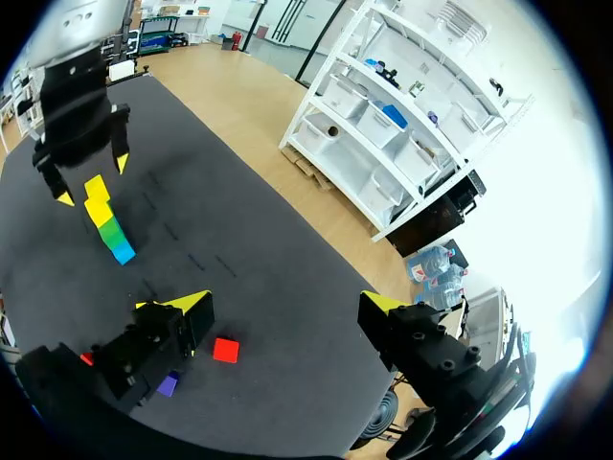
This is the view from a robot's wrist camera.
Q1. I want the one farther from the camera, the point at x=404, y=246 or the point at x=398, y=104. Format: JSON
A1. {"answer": "point at x=404, y=246"}

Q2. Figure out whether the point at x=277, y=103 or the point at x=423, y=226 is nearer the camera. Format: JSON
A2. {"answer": "point at x=423, y=226"}

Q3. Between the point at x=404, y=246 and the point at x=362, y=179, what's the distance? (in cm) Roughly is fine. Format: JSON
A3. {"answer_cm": 67}

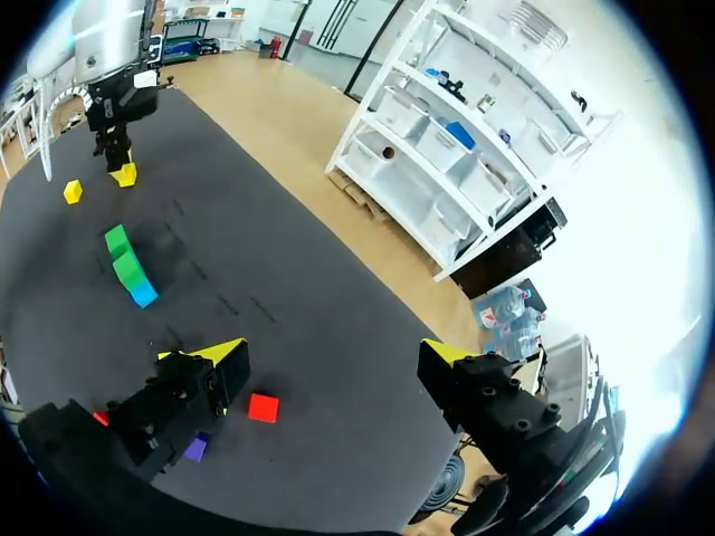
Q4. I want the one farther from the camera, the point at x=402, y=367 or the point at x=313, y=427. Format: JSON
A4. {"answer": "point at x=402, y=367"}

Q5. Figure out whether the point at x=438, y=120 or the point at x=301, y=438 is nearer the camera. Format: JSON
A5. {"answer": "point at x=301, y=438"}

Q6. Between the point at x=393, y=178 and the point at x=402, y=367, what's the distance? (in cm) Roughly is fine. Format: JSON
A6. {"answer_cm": 155}

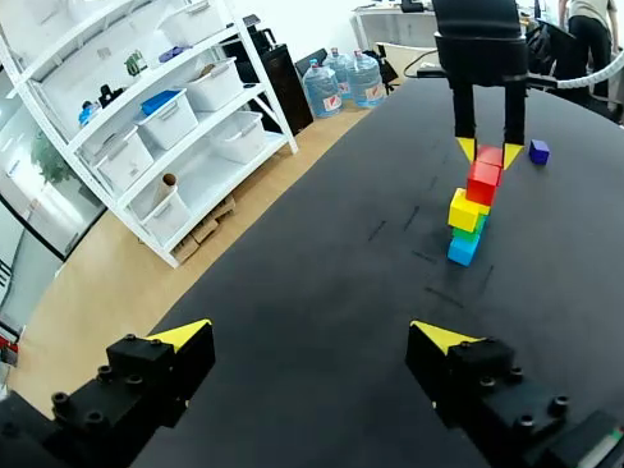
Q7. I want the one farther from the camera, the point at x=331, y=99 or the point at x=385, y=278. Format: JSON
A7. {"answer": "point at x=331, y=99"}

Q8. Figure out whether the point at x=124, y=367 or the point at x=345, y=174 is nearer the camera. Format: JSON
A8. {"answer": "point at x=124, y=367"}

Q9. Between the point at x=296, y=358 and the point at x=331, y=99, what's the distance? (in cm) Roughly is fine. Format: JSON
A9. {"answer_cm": 190}

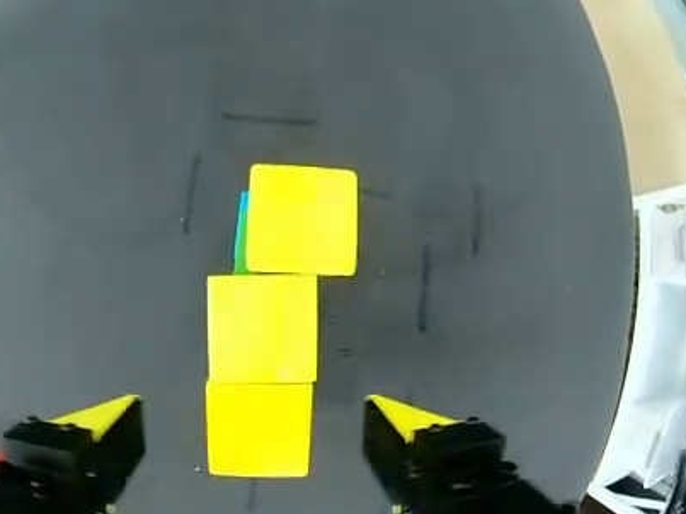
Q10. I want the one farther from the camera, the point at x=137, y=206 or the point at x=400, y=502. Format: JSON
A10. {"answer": "point at x=137, y=206"}

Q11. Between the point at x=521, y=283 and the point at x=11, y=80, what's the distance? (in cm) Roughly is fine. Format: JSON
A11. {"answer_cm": 38}

